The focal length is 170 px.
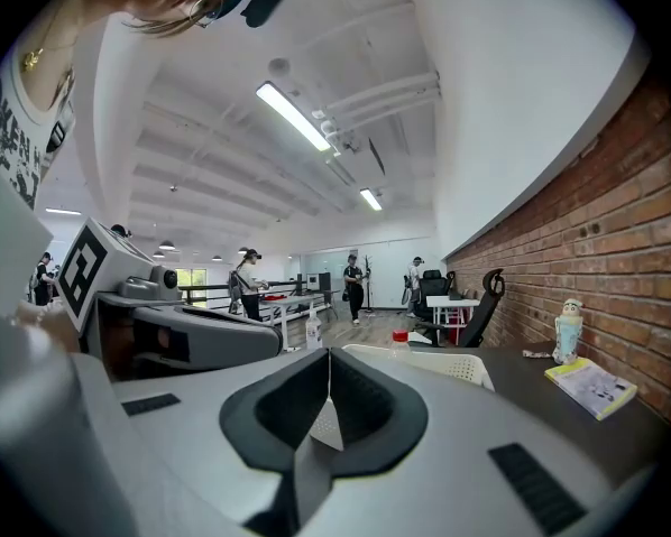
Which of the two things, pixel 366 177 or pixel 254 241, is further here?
pixel 254 241

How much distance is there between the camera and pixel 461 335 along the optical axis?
1.128 metres

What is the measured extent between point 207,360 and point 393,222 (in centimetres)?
540.7

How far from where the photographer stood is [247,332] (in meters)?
0.096

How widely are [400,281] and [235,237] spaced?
5.621 metres

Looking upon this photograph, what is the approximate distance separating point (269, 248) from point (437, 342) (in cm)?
588.4

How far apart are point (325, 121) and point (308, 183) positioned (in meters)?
2.355

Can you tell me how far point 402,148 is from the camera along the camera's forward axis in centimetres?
246.1

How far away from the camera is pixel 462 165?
1205mm

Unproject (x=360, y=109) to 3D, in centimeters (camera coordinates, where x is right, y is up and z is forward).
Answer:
(27.4, 164.4, 134.9)

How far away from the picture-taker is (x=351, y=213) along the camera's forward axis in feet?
18.204

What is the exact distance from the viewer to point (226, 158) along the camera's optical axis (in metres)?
2.754

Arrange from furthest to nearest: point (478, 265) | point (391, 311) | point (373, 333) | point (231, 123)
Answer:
1. point (391, 311)
2. point (373, 333)
3. point (231, 123)
4. point (478, 265)

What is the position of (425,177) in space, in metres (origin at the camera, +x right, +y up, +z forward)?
(1.984, 1.973, 3.192)

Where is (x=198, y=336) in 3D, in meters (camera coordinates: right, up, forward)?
(-0.081, -0.041, 0.080)

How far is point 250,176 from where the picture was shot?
11.743 feet

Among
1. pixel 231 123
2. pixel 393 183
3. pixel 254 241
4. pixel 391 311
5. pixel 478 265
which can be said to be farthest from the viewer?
pixel 254 241

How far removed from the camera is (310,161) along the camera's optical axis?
3139 mm

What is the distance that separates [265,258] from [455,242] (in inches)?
212.87

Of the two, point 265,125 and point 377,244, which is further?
point 377,244

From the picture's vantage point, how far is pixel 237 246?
5.259m

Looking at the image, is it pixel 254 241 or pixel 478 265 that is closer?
pixel 478 265

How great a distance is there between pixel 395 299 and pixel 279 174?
446.5cm
